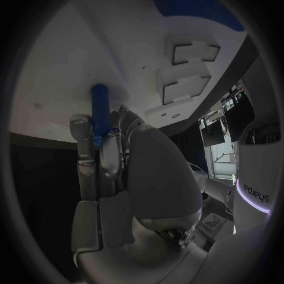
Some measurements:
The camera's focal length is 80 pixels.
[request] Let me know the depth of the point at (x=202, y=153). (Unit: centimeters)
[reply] 116.3 centimeters
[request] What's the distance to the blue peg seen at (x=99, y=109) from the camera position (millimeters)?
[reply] 59 millimeters
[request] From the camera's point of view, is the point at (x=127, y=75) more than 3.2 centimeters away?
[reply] Yes
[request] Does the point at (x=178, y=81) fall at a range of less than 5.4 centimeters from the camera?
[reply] No
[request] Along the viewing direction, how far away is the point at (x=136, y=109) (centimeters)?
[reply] 14.6 centimeters
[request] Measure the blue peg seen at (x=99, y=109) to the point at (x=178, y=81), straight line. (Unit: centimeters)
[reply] 8.4 centimeters
